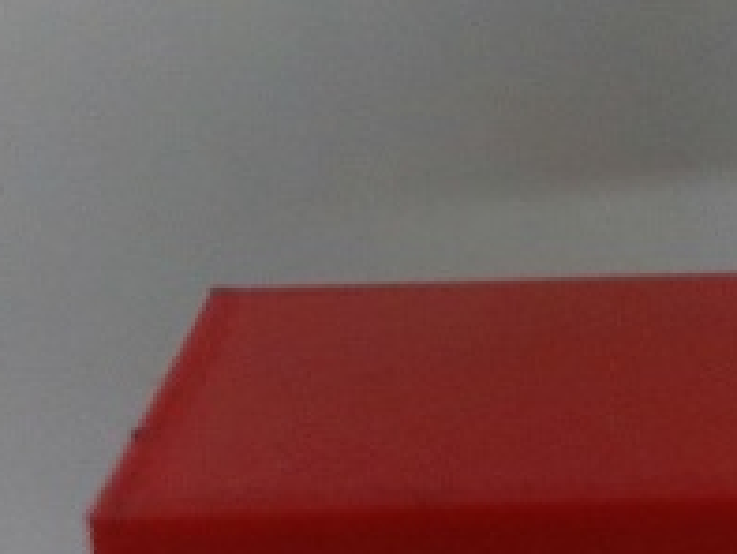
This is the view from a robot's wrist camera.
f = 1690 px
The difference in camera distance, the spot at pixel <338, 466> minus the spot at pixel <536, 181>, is -9.1 cm.
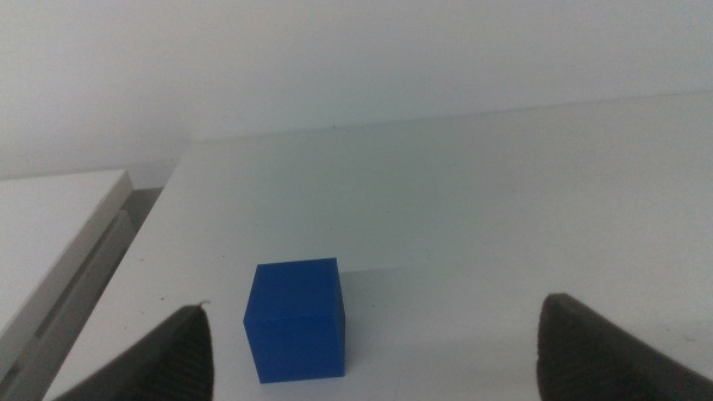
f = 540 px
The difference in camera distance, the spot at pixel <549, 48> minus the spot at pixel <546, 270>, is 20.3 cm.
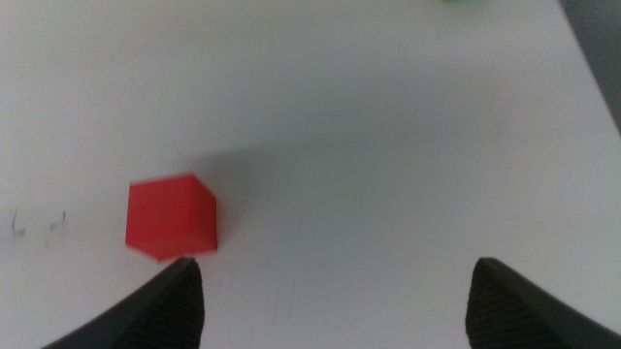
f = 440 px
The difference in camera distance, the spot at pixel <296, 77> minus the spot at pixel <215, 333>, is 8.6 cm.
